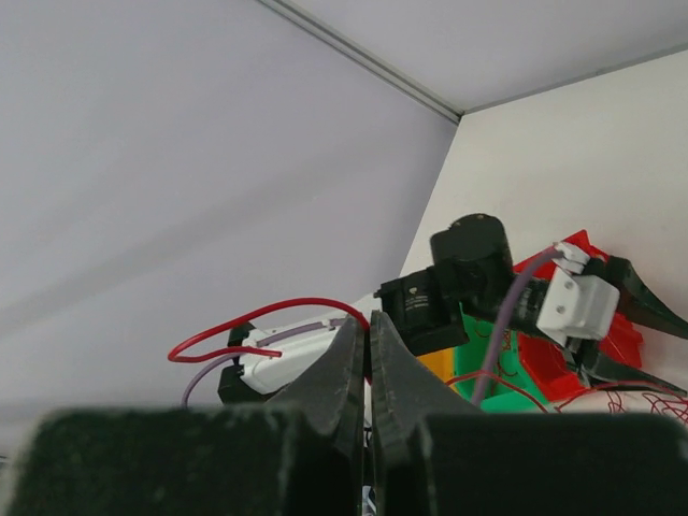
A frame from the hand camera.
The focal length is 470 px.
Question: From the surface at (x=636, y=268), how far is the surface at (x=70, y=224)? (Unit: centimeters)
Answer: About 93.9 cm.

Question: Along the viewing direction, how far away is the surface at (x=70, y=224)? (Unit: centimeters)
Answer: It's roughly 89.4 cm from the lens.

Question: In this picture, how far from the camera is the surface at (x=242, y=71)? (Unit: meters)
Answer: 0.962 m.

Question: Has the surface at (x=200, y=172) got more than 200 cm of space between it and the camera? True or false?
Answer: False

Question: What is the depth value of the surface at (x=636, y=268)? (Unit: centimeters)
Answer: Its depth is about 54.8 cm.

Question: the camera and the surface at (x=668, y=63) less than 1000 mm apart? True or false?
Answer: True

